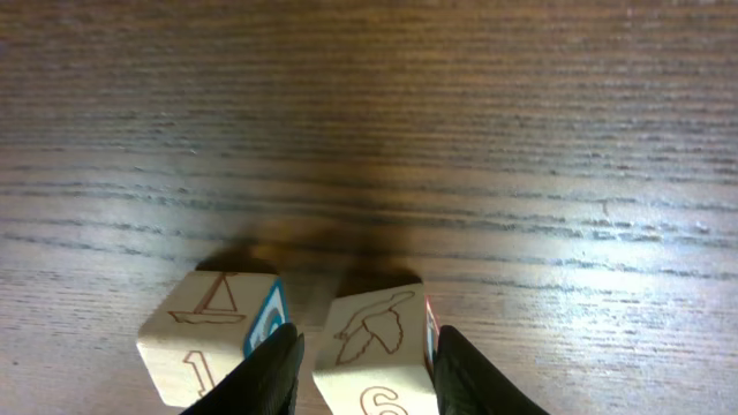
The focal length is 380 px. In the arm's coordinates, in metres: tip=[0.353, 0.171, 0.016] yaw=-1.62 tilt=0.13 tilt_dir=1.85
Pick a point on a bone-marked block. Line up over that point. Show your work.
Bone-marked block: at (219, 315)
Going straight down, the gripper lands at: (364, 343)
Offset right in the image ≈ -0.041 m
Offset up in the image ≈ 0.001 m
Image right, in the arm's axes = (cos(yaw), sin(yaw)) = (cos(-1.62), sin(-1.62)) = (-0.049, -0.999)
Image up, in the arm's axes = (-sin(yaw), cos(yaw)) = (0.999, -0.049)
Move = offset right × image right + offset up × image up = -0.041 × (-0.049, -0.999) + 0.001 × (0.999, -0.049) = (0.003, 0.041) m
Target = tip + move = (0.353, 0.171) + (0.003, 0.041) = (0.356, 0.212) m
Distance to move = √(0.003² + 0.041²) = 0.041 m
Lined up to begin with (within 0.02 m)? 0.041 ≥ 0.02, so no
